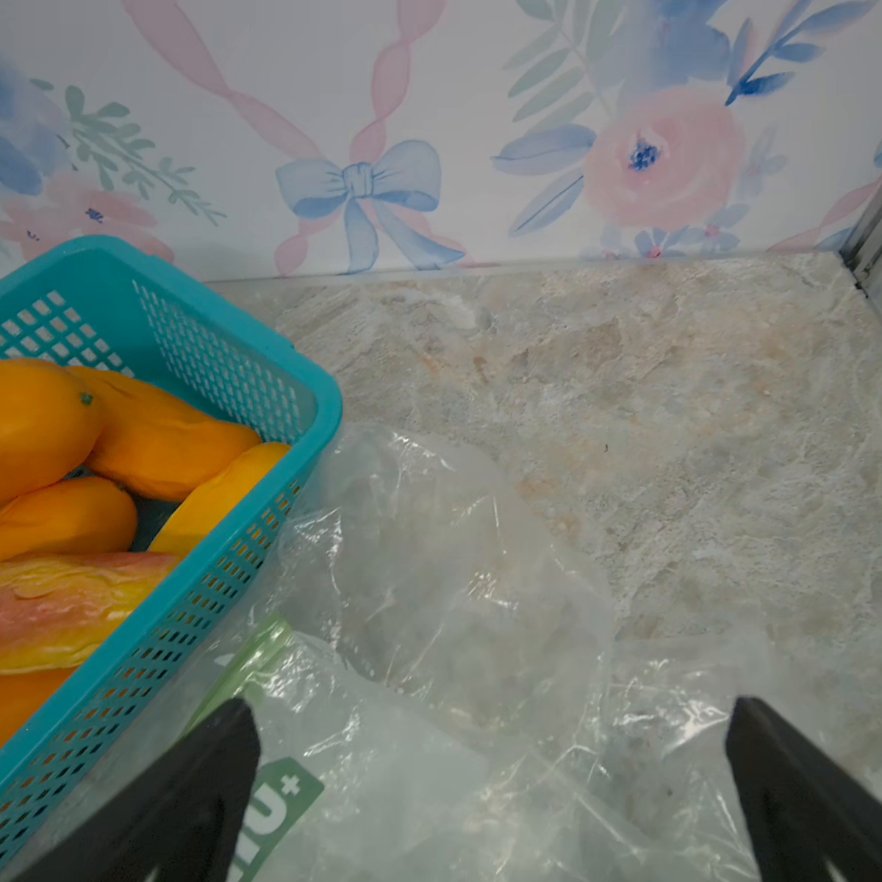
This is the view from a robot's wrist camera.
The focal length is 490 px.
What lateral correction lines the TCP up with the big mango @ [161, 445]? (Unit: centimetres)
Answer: Left by 23.3 centimetres
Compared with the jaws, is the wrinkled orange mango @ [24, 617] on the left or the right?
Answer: Left
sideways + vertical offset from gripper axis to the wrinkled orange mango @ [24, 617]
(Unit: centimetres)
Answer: Left by 23.7 centimetres and down by 9.3 centimetres
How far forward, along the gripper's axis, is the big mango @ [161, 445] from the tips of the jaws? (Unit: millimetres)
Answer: 235 millimetres
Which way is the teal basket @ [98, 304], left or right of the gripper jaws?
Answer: Left
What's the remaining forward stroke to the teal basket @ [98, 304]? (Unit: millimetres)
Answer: 304 millimetres
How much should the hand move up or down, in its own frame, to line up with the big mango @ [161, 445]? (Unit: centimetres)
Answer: Down by 6.5 centimetres
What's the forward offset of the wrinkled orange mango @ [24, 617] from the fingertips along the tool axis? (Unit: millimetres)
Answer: 117 millimetres
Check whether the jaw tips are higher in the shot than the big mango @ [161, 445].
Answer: No
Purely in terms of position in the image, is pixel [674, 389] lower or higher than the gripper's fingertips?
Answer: Higher
